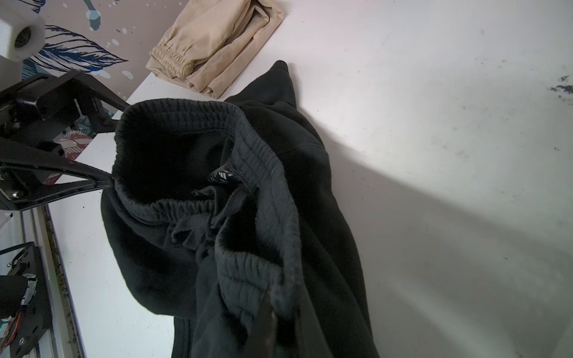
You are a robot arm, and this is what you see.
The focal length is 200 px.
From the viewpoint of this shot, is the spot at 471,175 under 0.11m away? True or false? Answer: False.
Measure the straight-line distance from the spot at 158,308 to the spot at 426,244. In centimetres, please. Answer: 26.2cm.
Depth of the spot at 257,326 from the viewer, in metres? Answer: 0.066m.
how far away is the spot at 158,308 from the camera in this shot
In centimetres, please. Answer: 19.2cm.
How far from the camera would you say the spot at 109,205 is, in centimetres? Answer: 18.2cm.
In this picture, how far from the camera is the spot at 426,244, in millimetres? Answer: 190mm.
